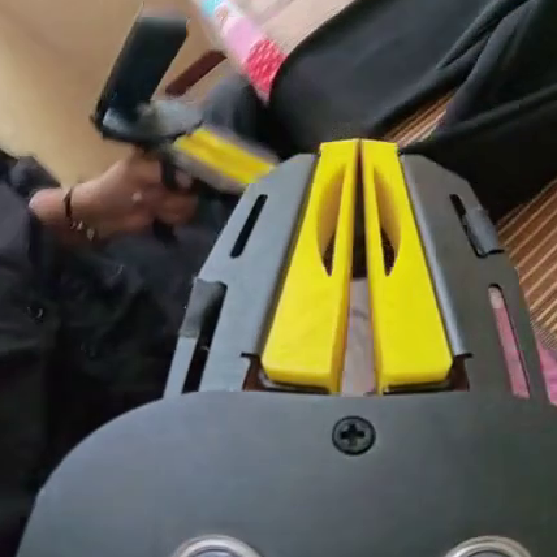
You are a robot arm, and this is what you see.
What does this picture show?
A black gripper with yellow fingers is in the foreground, while a person in dark clothes holds a similar black and yellow device behind it.
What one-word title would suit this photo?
Gripper
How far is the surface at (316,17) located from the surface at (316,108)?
20.3cm
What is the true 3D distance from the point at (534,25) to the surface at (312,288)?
43.8cm
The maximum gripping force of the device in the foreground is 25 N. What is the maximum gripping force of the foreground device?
Its maximum gripping force is 25 N.
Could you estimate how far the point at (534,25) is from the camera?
27.1cm
